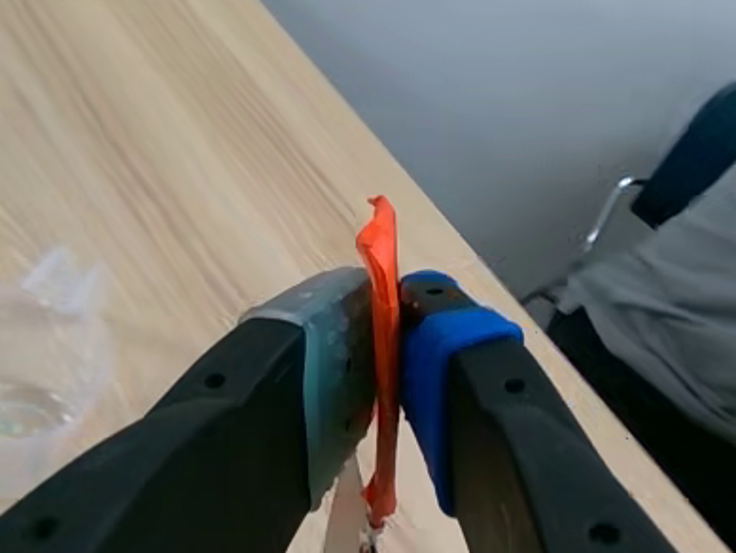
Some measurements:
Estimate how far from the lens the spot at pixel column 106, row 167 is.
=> Around 56.9 centimetres
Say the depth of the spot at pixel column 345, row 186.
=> Around 63.2 centimetres
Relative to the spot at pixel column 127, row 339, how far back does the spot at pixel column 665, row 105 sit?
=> Around 46.3 centimetres
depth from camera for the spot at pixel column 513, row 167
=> Around 106.3 centimetres
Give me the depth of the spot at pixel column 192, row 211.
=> Around 56.8 centimetres
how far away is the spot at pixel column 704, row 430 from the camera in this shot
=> Around 77.9 centimetres
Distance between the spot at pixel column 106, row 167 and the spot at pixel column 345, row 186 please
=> Around 18.3 centimetres
